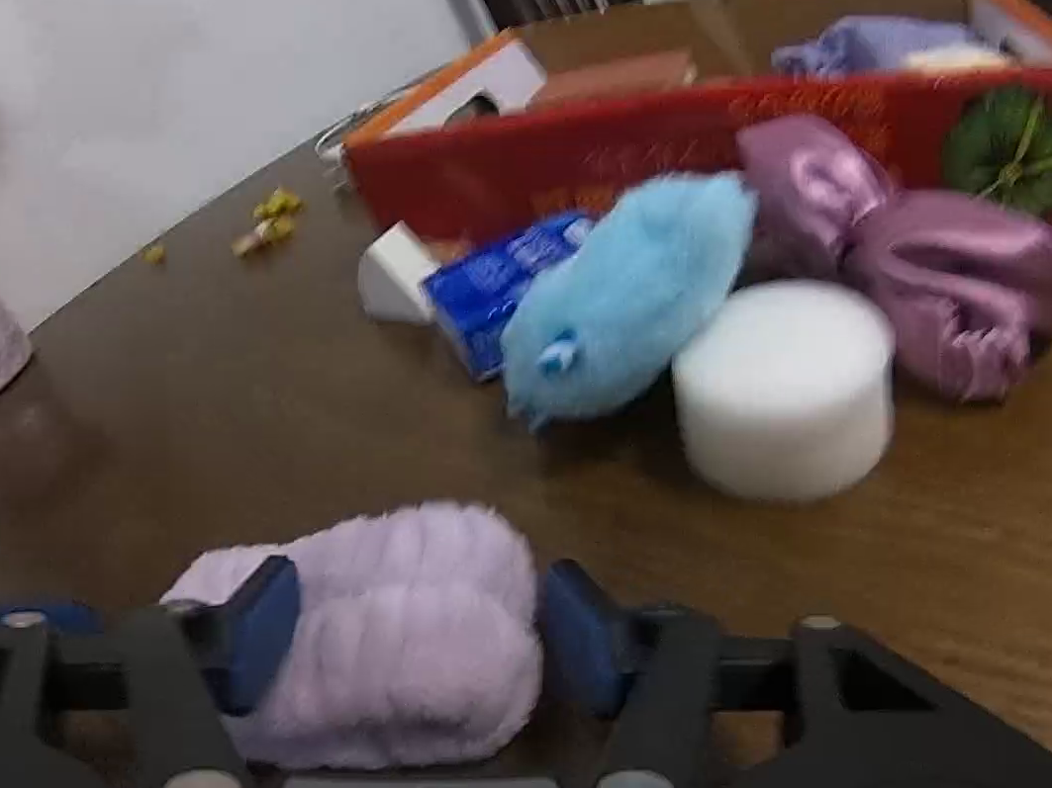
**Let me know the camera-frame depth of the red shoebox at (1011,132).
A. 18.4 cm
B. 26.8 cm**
A

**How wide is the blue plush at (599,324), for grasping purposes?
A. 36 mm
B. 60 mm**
A

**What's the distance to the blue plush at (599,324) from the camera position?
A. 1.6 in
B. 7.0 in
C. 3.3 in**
B

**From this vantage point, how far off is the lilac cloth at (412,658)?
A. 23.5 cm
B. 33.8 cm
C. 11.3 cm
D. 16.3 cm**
C

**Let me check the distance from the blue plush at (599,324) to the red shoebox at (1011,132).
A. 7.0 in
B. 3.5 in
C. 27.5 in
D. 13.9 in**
A

